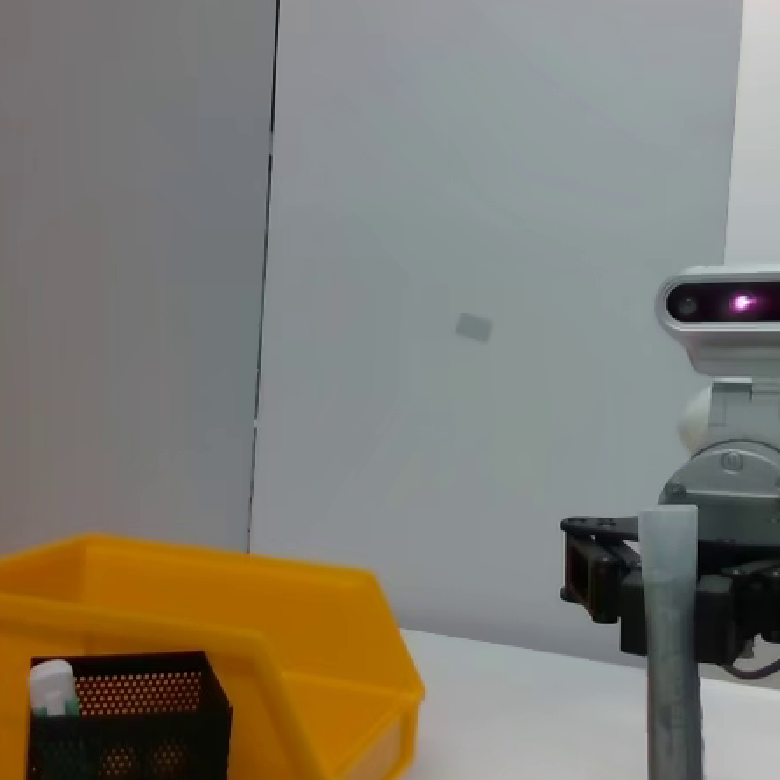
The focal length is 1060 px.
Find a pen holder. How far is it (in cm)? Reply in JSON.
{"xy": [130, 721], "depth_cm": 38.7}
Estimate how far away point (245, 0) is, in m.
0.92
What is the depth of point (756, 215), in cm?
266.0
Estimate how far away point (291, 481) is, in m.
0.97
